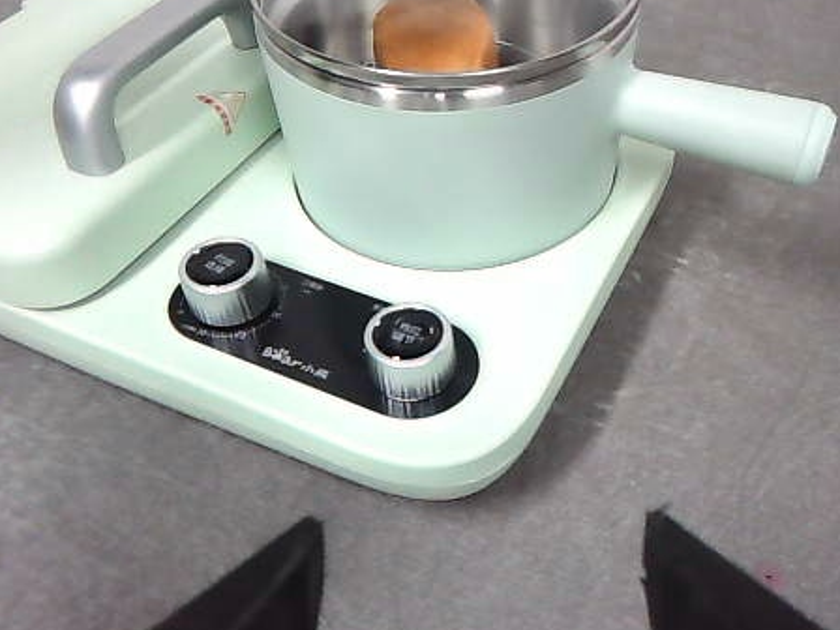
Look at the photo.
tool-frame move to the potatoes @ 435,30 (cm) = 1.7 left; 6.5 up; 25.2 forward
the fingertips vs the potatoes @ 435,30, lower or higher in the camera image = lower
